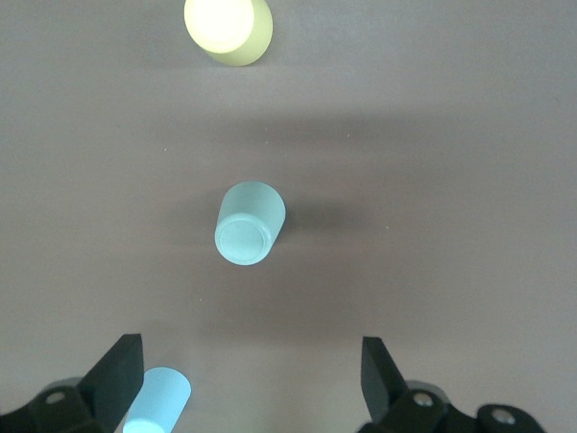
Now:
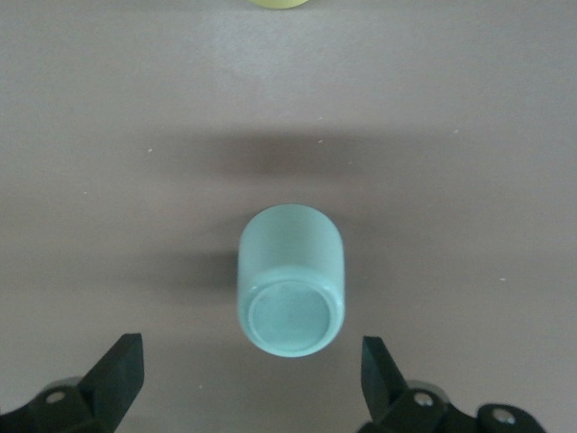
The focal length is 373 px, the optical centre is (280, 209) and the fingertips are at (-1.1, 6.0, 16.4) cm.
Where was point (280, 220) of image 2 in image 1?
[244, 190]
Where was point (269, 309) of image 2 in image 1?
[230, 236]
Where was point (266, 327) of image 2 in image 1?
[228, 246]
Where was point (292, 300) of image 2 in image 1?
[243, 232]
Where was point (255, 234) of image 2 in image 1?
[230, 196]
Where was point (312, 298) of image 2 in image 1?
[253, 231]
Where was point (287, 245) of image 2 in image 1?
[244, 203]
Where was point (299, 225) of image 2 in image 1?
[254, 193]
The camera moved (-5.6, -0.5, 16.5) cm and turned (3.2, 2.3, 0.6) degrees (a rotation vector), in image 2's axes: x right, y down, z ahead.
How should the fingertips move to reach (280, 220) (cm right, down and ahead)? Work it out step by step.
Same point in image 1: (244, 190)
Lens distortion: small
With the camera's turn undone = (244, 190) rotated by (-3.2, -2.3, -0.6) degrees = (229, 211)
Parallax in x = 229 - 280 = -51 px
Pixels from centre = 229 - 280 = -51 px
Depth = (focal length * move right - pixels from centre * move ahead) / parallax = (373 * (-5.6) - (-51) * 16.5) / (-51) = (-2088.8 - (-841.5)) / (-51) = -1247.3 / (-51) = 24.5 cm
Right of the camera = (x - centre x) * depth / focal length = (280 - 280) * 24.5 / 373 = 0.0 cm
Down from the camera = (y - centre y) * depth / focal length = (220 - 209) * 24.5 / 373 = 0.7 cm
From the fingertips = (right, down, depth) - fingertips = (0.0, 0.7, 24.5) - (-1.1, 6.0, 16.4) = (1.1, -5.3, 8.1) cm
Is that point where the fingertips would close? no
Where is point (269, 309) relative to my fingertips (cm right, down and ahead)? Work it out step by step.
Same point in image 1: (230, 236)
Lens distortion: small
With the camera's turn undone = (230, 236) rotated by (-3.2, -2.3, -0.6) degrees = (215, 258)
Parallax in x = 215 - 269 = -54 px
Pixels from centre = 215 - 280 = -65 px
Depth = (focal length * move right - pixels from centre * move ahead) / parallax = (373 * (-5.6) - (-65) * 16.5) / (-54) = (-2088.8 - (-1072.5)) / (-54) = -1016.3 / (-54) = 18.8 cm
Right of the camera = (x - centre x) * depth / focal length = (269 - 280) * 18.8 / 373 = -0.6 cm
Down from the camera = (y - centre y) * depth / focal length = (309 - 209) * 18.8 / 373 = 5.0 cm
From the fingertips = (right, down, depth) - fingertips = (-0.6, 5.0, 18.8) - (-1.1, 6.0, 16.4) = (0.5, -1.0, 2.4) cm
Is that point where the fingertips would close? no
